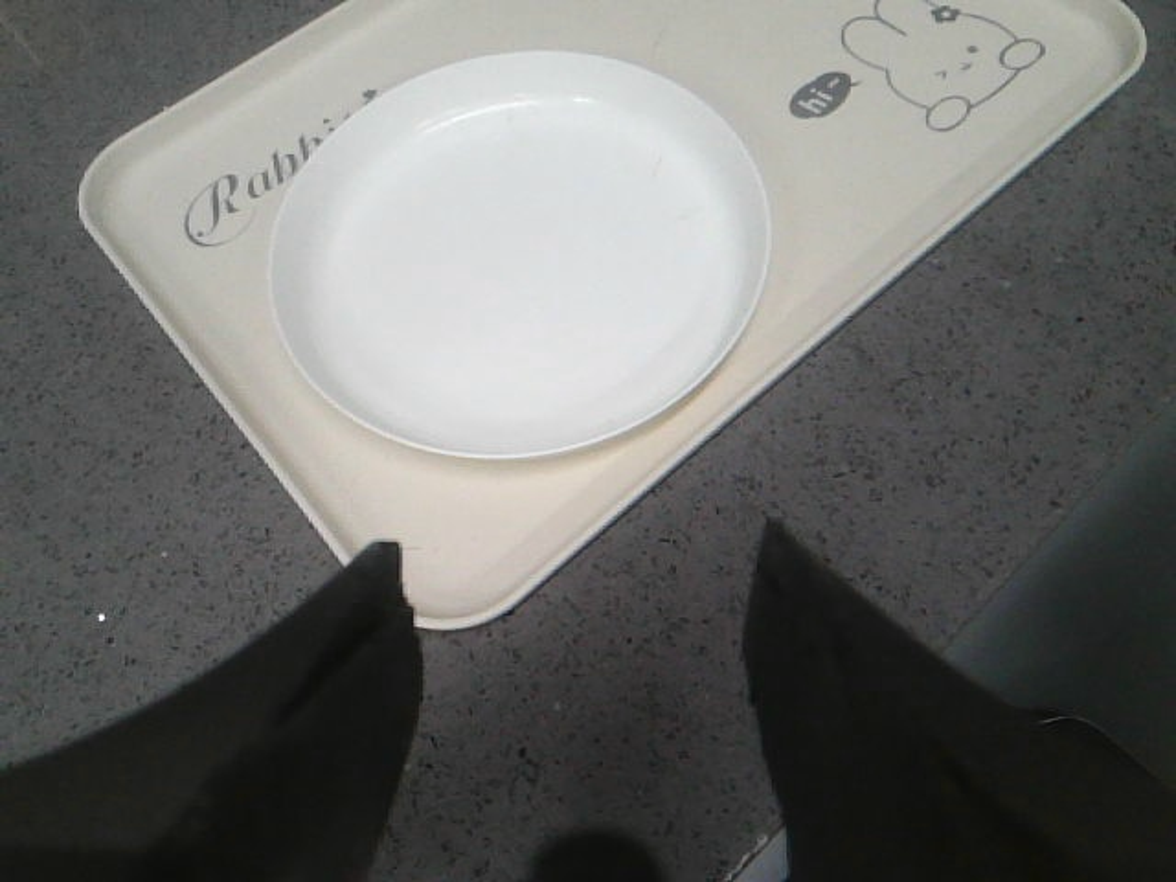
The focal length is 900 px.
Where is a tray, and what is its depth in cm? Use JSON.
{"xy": [884, 114], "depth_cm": 36.6}
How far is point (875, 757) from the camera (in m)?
0.083
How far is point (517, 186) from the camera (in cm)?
36.3
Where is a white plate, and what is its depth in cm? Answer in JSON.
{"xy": [520, 252], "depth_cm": 34.8}
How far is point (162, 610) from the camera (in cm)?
29.5
